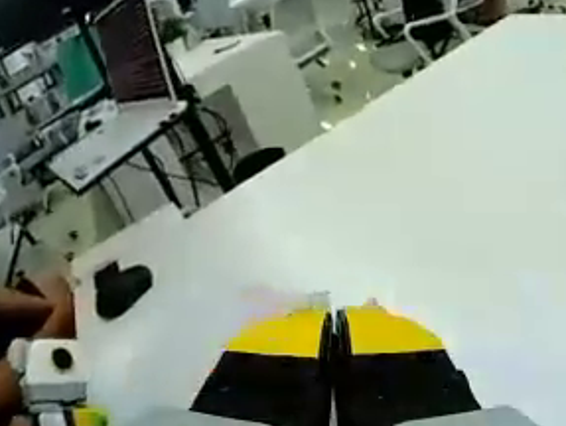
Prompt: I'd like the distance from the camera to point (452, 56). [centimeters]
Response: 81.3

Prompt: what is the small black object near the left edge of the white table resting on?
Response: it's resting directly on the white tabletop.

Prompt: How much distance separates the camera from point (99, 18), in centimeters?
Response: 83.9

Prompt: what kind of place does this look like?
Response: it looks like an office or lab with desks and chairs.

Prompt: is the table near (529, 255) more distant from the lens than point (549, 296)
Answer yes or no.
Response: yes

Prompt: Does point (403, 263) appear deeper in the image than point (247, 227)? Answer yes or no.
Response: no

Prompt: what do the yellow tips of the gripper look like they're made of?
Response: they look like they're made of plastic or rubber.

